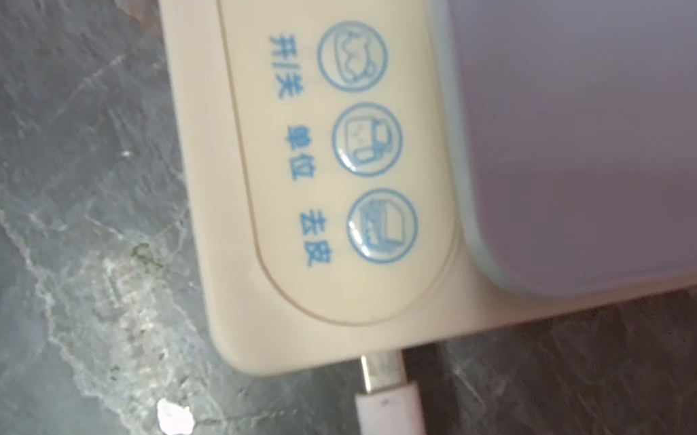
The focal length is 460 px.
true distance the spot at (81, 260) to the spot at (182, 187) ... 2.5 cm
the spot at (98, 263) camera distance ... 10.3 cm
depth at the spot at (524, 26) ... 7.7 cm
